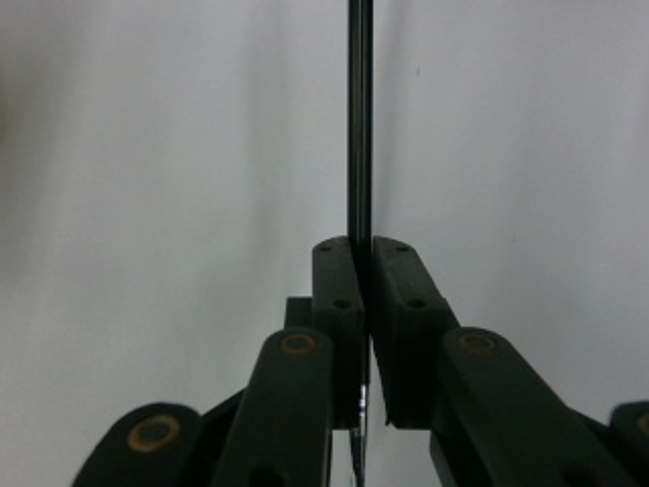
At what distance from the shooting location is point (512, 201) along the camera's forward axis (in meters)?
0.15

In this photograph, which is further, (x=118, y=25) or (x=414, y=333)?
(x=118, y=25)

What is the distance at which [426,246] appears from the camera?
145mm

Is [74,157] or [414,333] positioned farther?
[74,157]

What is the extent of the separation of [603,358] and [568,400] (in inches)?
0.72

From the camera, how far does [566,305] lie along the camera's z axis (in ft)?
0.48

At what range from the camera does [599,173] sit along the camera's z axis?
146 millimetres

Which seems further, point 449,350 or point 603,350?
point 603,350

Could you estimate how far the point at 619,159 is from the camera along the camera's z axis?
14.7 centimetres

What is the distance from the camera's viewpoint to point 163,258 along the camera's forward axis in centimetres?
14.3

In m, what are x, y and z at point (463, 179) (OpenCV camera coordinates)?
(0.046, -0.021, 0.145)

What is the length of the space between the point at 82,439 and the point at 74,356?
2.7cm

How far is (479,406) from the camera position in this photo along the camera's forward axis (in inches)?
2.18

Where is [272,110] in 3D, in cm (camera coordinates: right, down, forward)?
(-1.7, -4.3, 14.4)

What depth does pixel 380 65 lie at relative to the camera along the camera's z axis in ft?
0.48

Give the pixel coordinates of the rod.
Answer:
(357, 112)

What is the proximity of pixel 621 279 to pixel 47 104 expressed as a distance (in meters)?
0.20

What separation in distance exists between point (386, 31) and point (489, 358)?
118 millimetres
